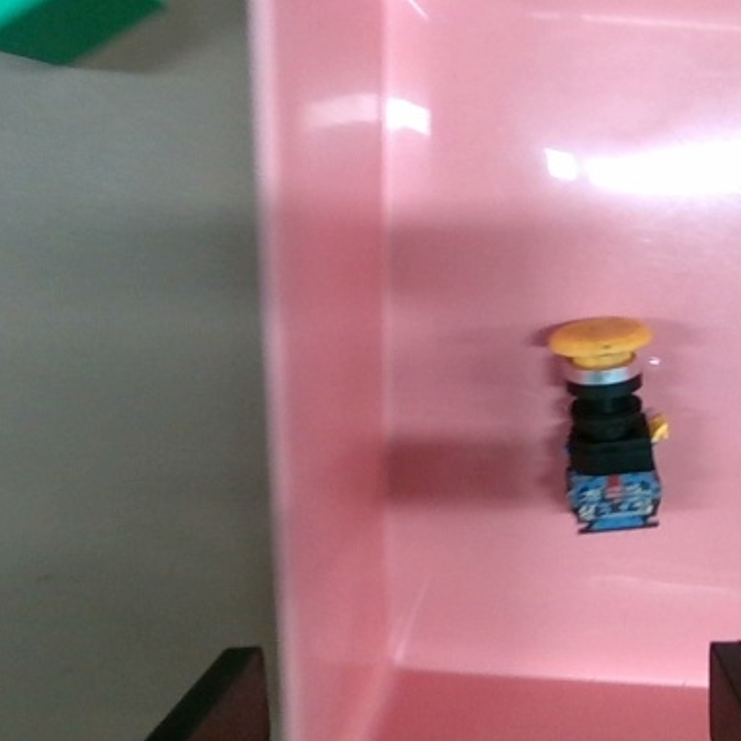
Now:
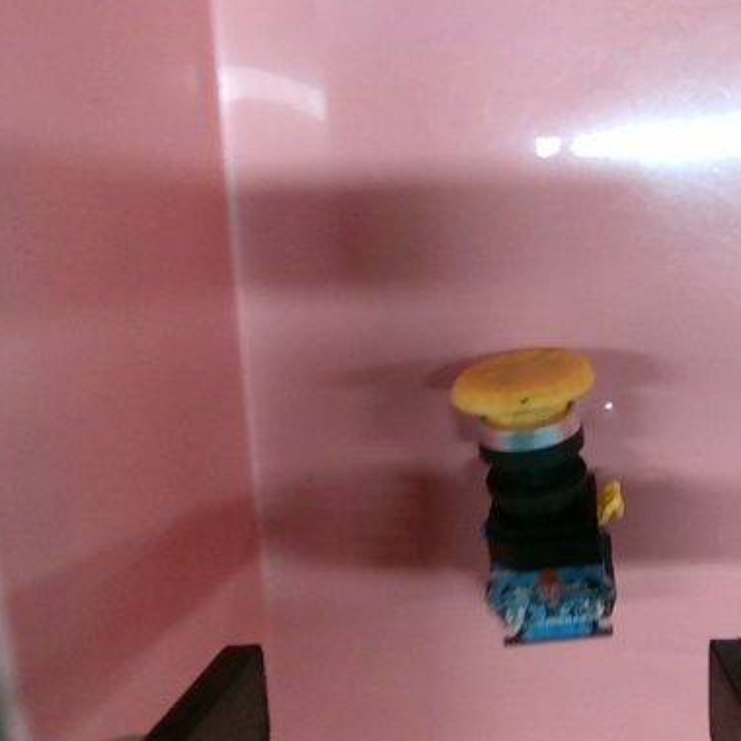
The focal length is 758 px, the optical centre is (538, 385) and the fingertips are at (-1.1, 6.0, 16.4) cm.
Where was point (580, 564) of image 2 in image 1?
[636, 471]
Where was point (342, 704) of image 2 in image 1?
[440, 593]
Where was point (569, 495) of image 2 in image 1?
[631, 420]
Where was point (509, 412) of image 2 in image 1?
[595, 355]
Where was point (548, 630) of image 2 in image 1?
[611, 522]
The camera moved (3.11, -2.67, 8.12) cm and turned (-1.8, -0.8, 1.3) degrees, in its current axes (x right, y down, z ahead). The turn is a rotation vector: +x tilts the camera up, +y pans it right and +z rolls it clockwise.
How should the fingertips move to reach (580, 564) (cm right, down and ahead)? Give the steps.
Same point in image 1: (636, 471)
Lens distortion: small
Corrected for the turn = (636, 471) rotated by (1.8, 0.8, -1.3) degrees = (648, 445)
Disparity in y = 445 - 564 = -119 px
Pixels from centre = 445 - 385 = 60 px
Depth = (focal length * move down - pixels from centre * move ahead) / disparity = (758 * (-2.67) - 60 * 8.12) / (-119) = (-2023.86 - 487.2) / (-119) = -2511.06 / (-119) = 21.1 cm
Right of the camera = (x - centre x) * depth / focal length = (580 - 538) * 21.1 / 758 = 1.2 cm
Down from the camera = (y - centre y) * depth / focal length = (564 - 385) * 21.1 / 758 = 5.0 cm
Offset = (right, down, depth) - fingertips = (1.2, 5.0, 21.1) - (-1.1, 6.0, 16.4) = (2.3, -1.0, 4.7) cm
Between the fingers? no
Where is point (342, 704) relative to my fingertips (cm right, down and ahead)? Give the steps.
Same point in image 1: (440, 593)
Lens distortion: small
Corrected for the turn = (440, 593) rotated by (1.8, 0.8, -1.3) degrees = (456, 569)
Disparity in y = 569 - 704 = -135 px
Pixels from centre = 569 - 385 = 184 px
Depth = (focal length * move down - pixels from centre * move ahead) / disparity = (758 * (-2.67) - 184 * 8.12) / (-135) = (-2023.86 - 1494.08) / (-135) = -3517.94 / (-135) = 26.1 cm
Right of the camera ≈ -6.8 cm
Down from the camera ≈ 11.1 cm
Offset = (right, down, depth) - fingertips = (-6.8, 11.1, 26.1) - (-1.1, 6.0, 16.4) = (-5.7, 5.1, 9.7) cm
Between the fingers? no
